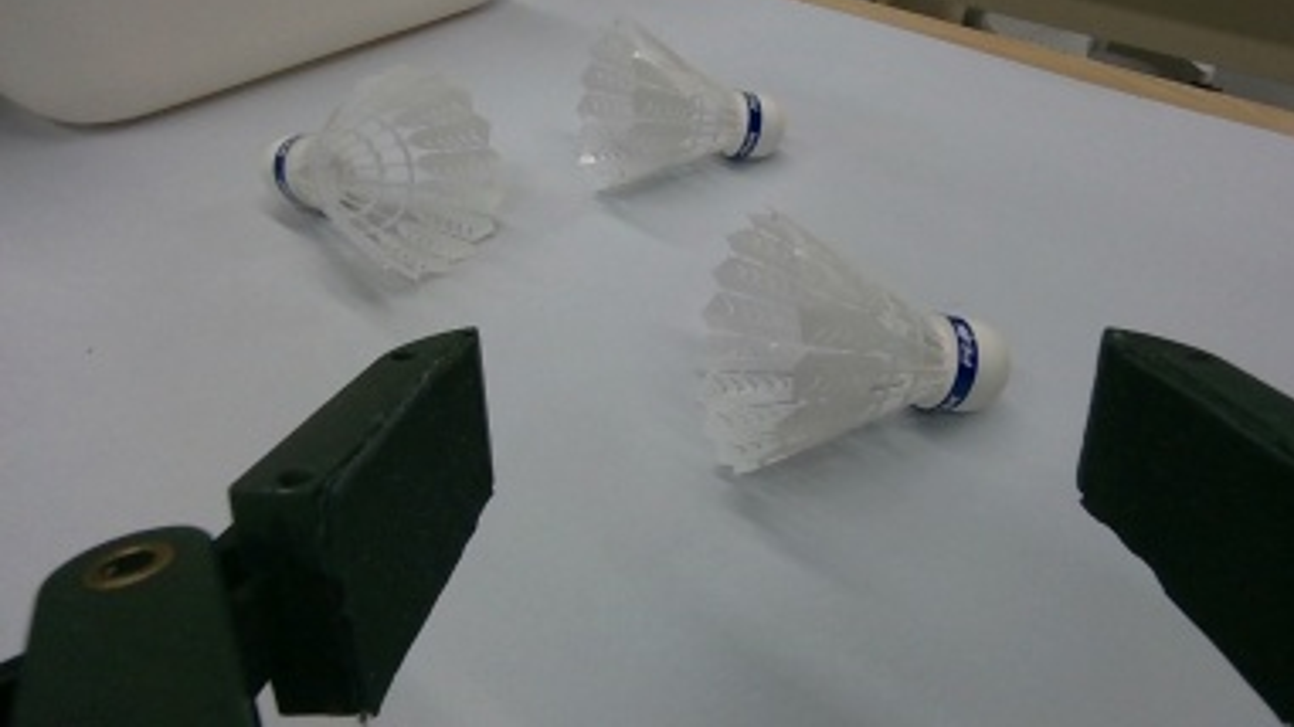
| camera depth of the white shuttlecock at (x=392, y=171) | 9.5 inches. |
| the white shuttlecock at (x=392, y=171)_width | 2.4 inches. |
